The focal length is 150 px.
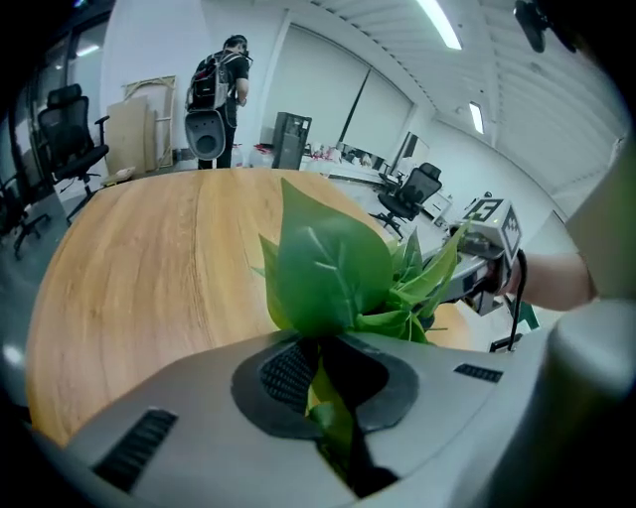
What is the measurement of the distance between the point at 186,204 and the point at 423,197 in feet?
8.73

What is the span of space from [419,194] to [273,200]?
245.8cm

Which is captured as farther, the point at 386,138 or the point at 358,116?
the point at 386,138

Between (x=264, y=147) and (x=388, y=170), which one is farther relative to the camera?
(x=388, y=170)

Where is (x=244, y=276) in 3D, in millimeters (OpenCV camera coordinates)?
(-128, 41, 244)

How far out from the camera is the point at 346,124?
9.065ft

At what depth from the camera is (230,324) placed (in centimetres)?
18.5

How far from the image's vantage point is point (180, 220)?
0.28 meters

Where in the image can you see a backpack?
[215, 100]

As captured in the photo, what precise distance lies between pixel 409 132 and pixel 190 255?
5.53 meters

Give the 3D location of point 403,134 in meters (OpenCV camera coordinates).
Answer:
(2.520, -3.524, 3.404)

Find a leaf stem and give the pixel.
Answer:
(334, 418)

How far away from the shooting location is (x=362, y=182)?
3.96 m

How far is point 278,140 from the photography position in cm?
183.4

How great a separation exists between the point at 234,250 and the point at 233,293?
0.305 feet

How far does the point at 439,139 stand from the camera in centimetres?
335.5

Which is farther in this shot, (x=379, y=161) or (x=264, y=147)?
(x=379, y=161)

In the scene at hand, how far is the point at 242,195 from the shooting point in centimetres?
40.7

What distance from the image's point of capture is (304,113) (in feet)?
7.42
